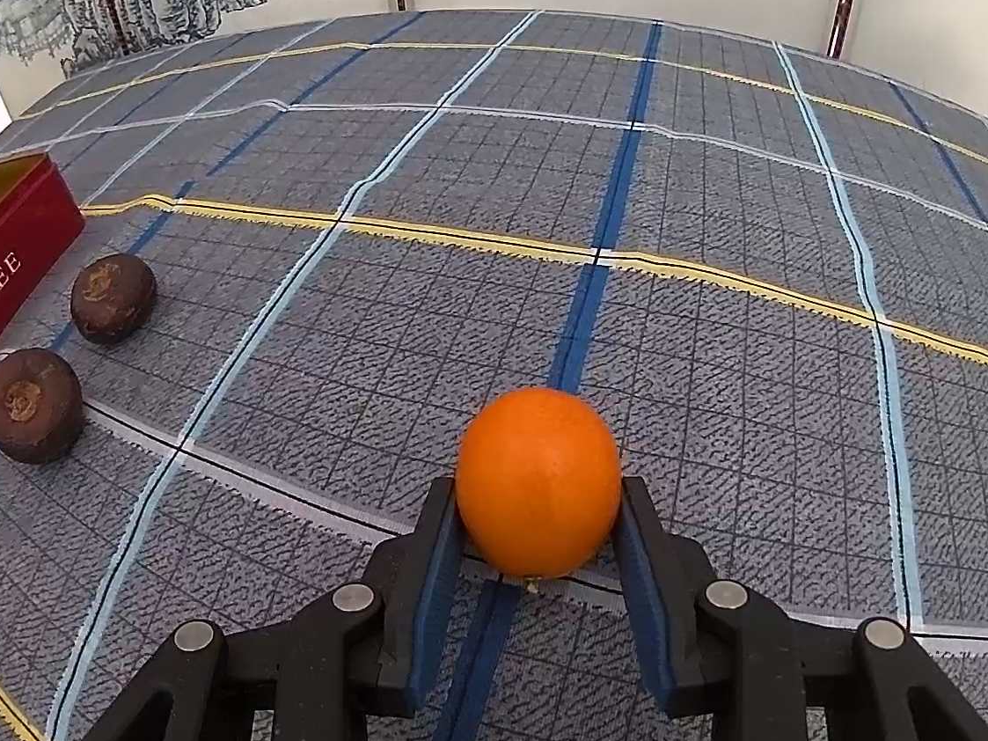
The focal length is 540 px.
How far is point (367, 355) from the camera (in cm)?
16.0
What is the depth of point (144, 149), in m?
0.28
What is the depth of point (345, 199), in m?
0.21
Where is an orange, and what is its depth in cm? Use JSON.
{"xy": [537, 480], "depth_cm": 9.9}
